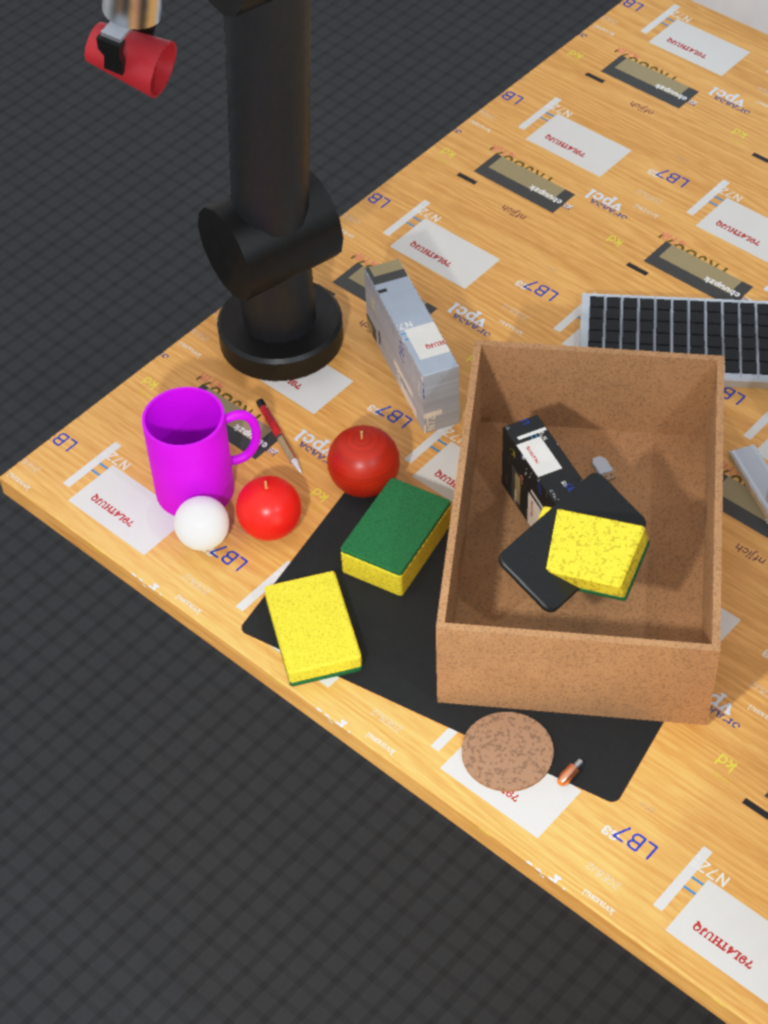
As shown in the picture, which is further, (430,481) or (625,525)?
(430,481)

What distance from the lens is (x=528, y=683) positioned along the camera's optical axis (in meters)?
1.78

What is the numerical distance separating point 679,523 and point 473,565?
0.22 m

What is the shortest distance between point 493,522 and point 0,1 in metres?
2.70

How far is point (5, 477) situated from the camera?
203.6 centimetres

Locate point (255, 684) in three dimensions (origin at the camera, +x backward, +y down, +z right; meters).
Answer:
(-2.979, 0.274, -0.204)

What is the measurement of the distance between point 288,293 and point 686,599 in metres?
0.55

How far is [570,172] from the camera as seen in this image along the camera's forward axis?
7.652 ft

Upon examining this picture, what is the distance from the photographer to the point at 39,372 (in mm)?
3447

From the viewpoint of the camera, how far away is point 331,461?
6.449 ft

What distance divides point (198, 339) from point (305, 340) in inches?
5.43

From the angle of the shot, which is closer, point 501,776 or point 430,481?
point 501,776

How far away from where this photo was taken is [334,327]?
6.950 ft

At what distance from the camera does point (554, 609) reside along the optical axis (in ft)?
5.82

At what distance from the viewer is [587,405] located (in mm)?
2021

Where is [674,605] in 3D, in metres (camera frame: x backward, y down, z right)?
(-1.889, 0.094, 0.292)

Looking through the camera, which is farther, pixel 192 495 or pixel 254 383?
pixel 254 383
